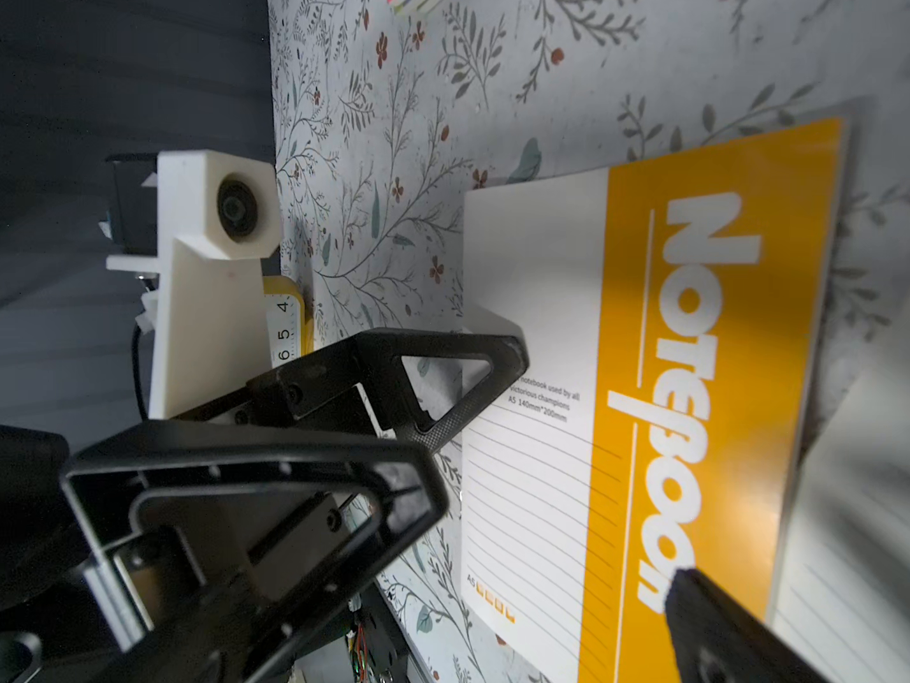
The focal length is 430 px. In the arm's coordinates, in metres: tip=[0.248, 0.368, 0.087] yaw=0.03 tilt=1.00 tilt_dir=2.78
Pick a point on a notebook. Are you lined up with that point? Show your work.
Notebook: pixel (652, 270)
Going straight down, the gripper lands at: (664, 494)
Gap right in the picture ~ -0.008 m
Gap up in the picture ~ 0.067 m
Picture right, in the arm's axes = (cos(yaw), sin(yaw)) = (cos(0.03), sin(0.03)) = (1.000, 0.030)
Picture up, in the arm's axes = (-sin(yaw), cos(yaw)) = (-0.030, 1.000)
Move = gap right * picture right + gap up * picture up = -0.008 * (1.000, 0.030) + 0.067 * (-0.030, 1.000) = (-0.010, 0.067) m
Target = tip + move = (0.248, 0.368) + (-0.010, 0.067) = (0.238, 0.435) m
Length of the move = sqrt((-0.010)**2 + 0.067**2) = 0.068 m
Lined up (within 0.02 m)? 0.068 >= 0.02, so no
